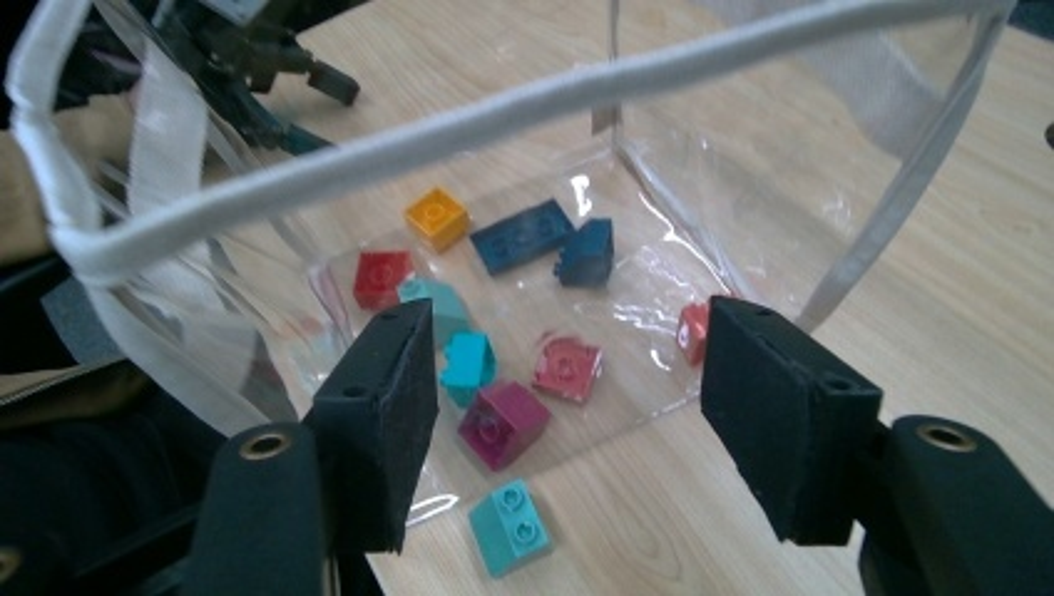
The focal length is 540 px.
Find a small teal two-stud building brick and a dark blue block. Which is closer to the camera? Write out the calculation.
Small teal two-stud building brick: at (510, 532), depth ≈ 24.1 cm
Dark blue block: at (513, 242), depth ≈ 35.2 cm
Compare the depths: 24.1 < 35.2
Answer: small teal two-stud building brick
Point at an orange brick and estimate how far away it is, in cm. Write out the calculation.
Position in the image: (436, 217)
Endpoints: (420, 199), (456, 236)
Apparent span = sqrt((456 - 420)^2 + (236 - 199)^2) = 52 px
True span ≈ 3.6 cm
Distance = focal length * true span / apparent span = 540 * 3.6 / 52 = 37.4 cm
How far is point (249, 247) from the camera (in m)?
0.390
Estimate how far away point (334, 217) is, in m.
0.397
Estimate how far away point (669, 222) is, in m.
0.359
